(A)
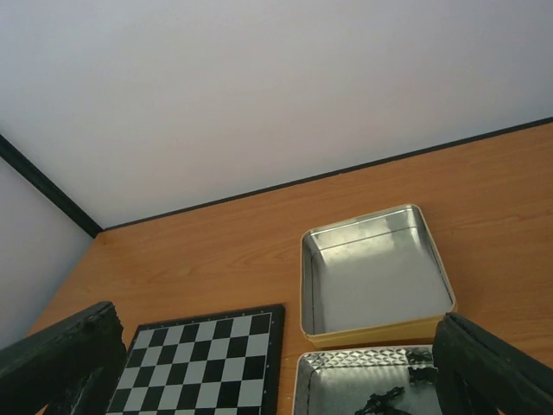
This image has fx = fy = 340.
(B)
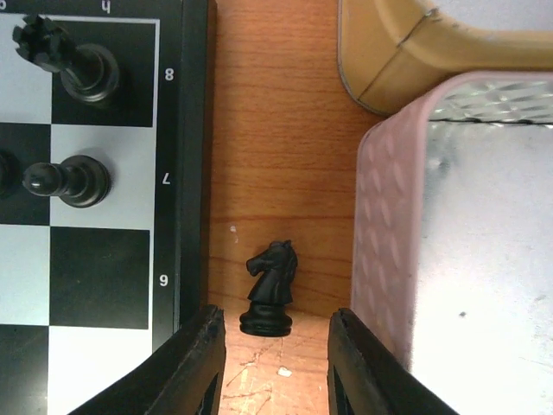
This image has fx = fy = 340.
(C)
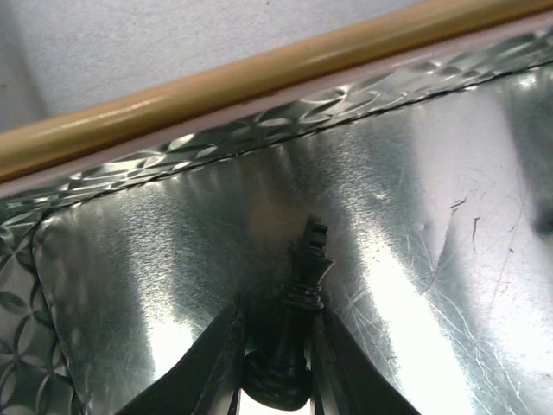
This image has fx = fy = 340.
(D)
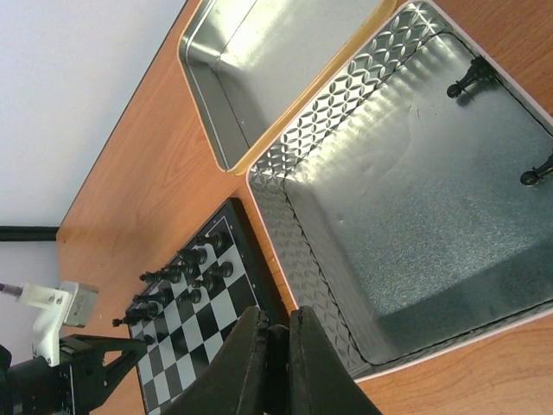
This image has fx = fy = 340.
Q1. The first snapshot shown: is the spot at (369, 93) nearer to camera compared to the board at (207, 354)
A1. no

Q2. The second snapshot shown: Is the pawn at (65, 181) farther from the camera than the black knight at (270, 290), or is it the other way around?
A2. the black knight

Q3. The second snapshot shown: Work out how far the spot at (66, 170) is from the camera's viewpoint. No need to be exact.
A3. 91mm

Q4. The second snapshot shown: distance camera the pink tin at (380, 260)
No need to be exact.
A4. 89mm

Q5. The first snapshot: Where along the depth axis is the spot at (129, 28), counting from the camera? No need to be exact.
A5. 599mm

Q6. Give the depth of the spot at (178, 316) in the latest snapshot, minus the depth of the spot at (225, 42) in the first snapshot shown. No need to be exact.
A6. -202mm

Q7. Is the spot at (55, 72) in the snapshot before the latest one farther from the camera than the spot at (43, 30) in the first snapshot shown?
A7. no

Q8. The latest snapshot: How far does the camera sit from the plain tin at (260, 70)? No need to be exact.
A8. 348mm

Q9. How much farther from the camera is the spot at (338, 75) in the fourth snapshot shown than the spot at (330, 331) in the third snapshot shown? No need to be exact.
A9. 149mm

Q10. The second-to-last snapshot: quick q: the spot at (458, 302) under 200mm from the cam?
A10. yes

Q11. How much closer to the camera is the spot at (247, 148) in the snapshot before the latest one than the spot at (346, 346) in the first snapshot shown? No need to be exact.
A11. 322mm

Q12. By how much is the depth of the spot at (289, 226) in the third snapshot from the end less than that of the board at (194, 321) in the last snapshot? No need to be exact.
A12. 246mm

